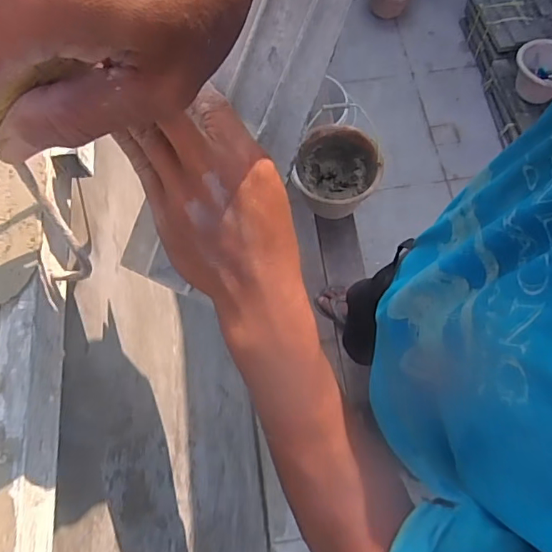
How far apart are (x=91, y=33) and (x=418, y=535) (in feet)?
0.996

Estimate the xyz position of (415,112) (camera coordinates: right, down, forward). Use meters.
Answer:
(0.595, -0.698, 1.960)

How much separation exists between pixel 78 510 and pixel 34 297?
14.6cm

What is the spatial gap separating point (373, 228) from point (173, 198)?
61.82 inches

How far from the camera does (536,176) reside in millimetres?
273

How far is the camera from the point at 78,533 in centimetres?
31.2

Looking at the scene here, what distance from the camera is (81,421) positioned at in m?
0.329

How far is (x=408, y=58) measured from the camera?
2.011m

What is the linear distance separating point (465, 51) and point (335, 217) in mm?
1138

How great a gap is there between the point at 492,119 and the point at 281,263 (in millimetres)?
1976

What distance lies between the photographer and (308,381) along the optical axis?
0.944ft

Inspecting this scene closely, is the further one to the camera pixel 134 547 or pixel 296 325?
pixel 134 547

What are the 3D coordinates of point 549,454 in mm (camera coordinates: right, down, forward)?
(128, 81, 231)

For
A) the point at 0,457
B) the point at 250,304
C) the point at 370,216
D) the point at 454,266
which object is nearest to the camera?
the point at 0,457

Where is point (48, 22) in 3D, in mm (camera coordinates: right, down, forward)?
(-60, -67, 123)

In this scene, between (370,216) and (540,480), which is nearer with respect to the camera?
(540,480)

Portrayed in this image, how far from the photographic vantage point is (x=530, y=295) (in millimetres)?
252

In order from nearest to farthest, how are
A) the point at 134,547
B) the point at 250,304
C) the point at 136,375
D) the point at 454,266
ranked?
the point at 250,304 → the point at 454,266 → the point at 134,547 → the point at 136,375

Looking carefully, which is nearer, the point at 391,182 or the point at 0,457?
the point at 0,457

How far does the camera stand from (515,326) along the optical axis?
257 millimetres

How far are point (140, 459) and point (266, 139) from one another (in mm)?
303

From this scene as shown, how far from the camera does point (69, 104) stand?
0.491 feet

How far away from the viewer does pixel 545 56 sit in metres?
1.719
